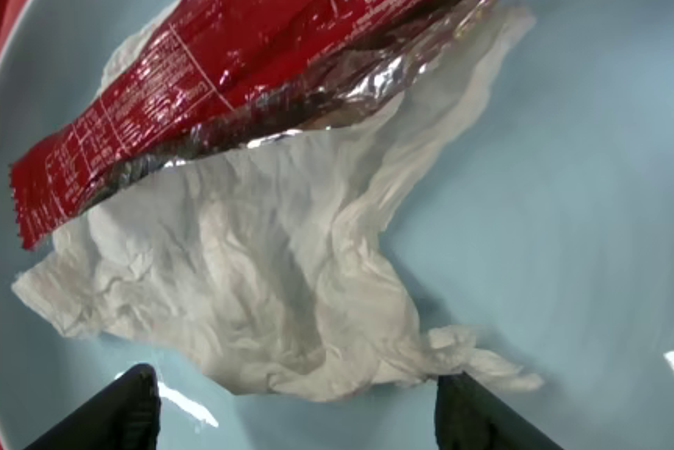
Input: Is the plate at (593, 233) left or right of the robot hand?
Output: right
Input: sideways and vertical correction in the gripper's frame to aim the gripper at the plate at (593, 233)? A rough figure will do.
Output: right 0.06 m / up 0.02 m
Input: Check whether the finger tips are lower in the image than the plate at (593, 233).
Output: yes
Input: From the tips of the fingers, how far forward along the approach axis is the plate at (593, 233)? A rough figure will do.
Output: approx. 0.02 m
